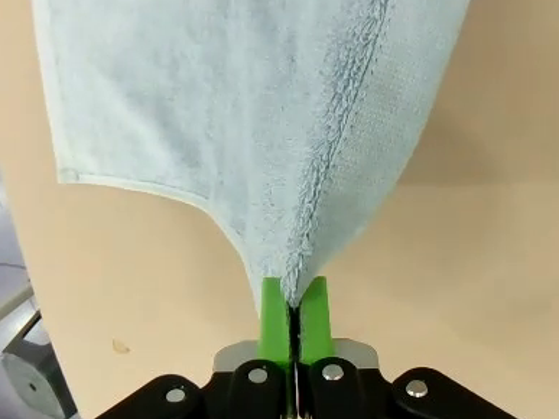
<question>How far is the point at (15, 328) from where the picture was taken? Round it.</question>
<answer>It's about 229 cm away.</answer>
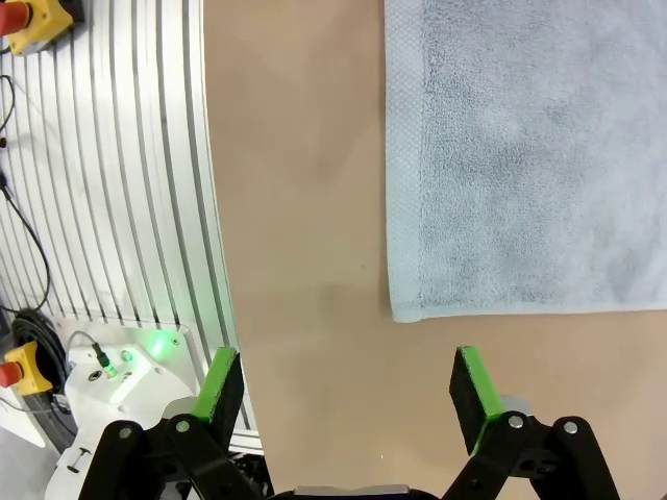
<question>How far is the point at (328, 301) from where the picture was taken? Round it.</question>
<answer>It's about 23 cm away.</answer>
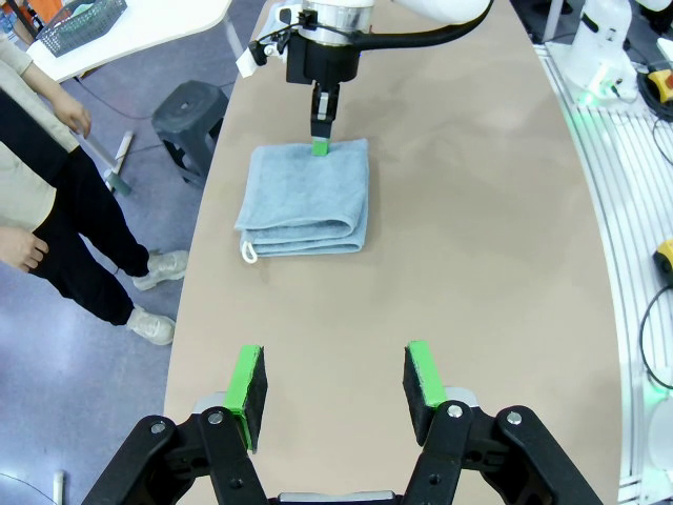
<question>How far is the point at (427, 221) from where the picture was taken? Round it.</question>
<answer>It's about 50 cm away.</answer>
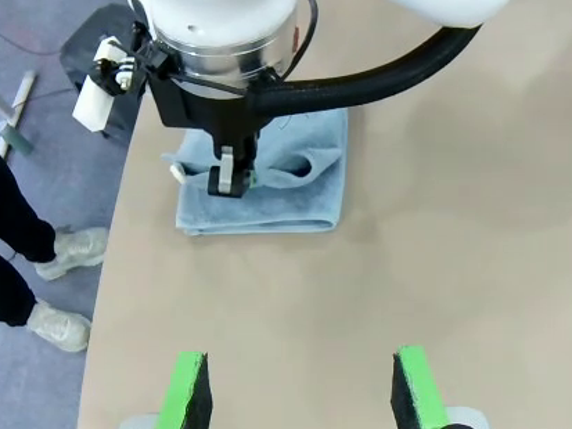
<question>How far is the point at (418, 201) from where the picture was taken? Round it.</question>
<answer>It's about 49 cm away.</answer>
